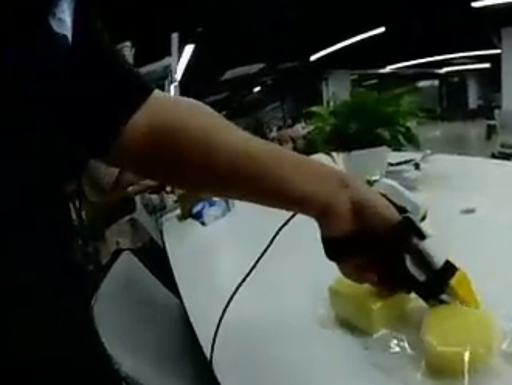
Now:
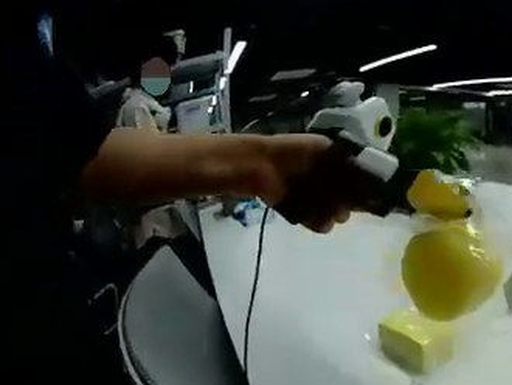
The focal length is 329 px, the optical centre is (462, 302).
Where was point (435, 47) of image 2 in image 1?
[383, 29]
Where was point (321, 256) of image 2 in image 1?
[280, 243]
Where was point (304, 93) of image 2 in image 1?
[257, 89]
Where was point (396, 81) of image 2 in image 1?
[346, 67]
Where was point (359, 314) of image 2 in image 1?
[317, 291]
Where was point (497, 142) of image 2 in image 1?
[452, 117]
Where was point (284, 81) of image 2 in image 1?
[235, 78]
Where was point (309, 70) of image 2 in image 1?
[259, 65]
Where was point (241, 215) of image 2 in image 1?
[199, 215]
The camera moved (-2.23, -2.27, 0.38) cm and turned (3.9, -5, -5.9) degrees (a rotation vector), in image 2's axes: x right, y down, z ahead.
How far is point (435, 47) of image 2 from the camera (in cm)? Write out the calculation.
Match in image 1: (383, 29)
Lens distortion: too large to triangulate
Estimated depth: about 412.3 cm
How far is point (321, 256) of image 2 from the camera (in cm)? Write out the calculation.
Match in image 1: (280, 243)
Lens distortion: too large to triangulate
Estimated depth: about 69.5 cm
